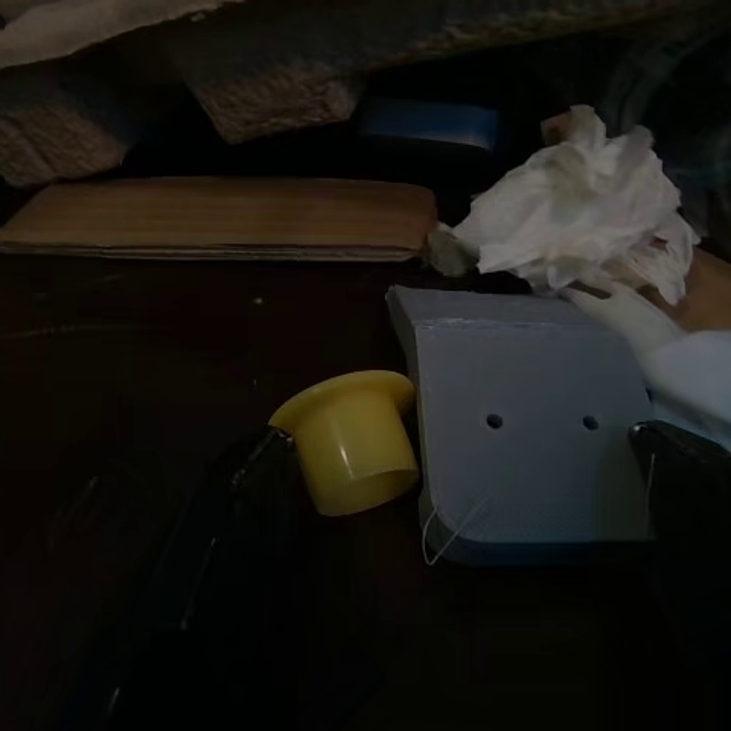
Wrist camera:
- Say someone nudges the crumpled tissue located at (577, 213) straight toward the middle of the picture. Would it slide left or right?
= left
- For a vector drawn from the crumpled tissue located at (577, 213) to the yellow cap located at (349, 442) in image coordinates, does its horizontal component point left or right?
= left
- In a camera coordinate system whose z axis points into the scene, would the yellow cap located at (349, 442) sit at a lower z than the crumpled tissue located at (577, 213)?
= yes
